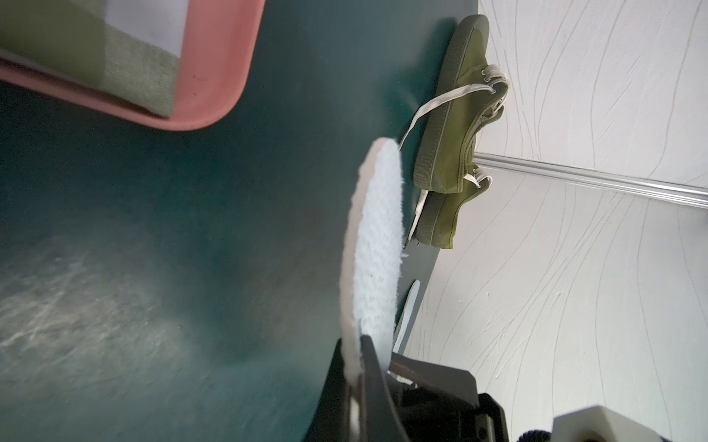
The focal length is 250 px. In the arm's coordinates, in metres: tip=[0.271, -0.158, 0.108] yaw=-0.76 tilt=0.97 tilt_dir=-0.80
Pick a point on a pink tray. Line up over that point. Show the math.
Pink tray: at (222, 22)
Going straight down, the gripper lands at: (212, 258)
Gap right in the image ≈ 0.032 m
Gap up in the image ≈ 0.108 m
Image right, in the arm's axes = (cos(yaw), sin(yaw)) = (cos(-0.76), sin(-0.76)) = (0.725, -0.689)
Image up, in the arm's axes = (-sin(yaw), cos(yaw)) = (0.689, 0.725)
Move = gap right × image right + gap up × image up = 0.032 × (0.725, -0.689) + 0.108 × (0.689, 0.725) = (0.098, 0.056) m
New position = tip + move = (0.271, -0.158) + (0.098, 0.056) = (0.369, -0.102) m
Length of the move = √(0.098² + 0.056²) = 0.113 m
Lined up to begin with (within 0.02 m)? 0.113 ≥ 0.02, so no
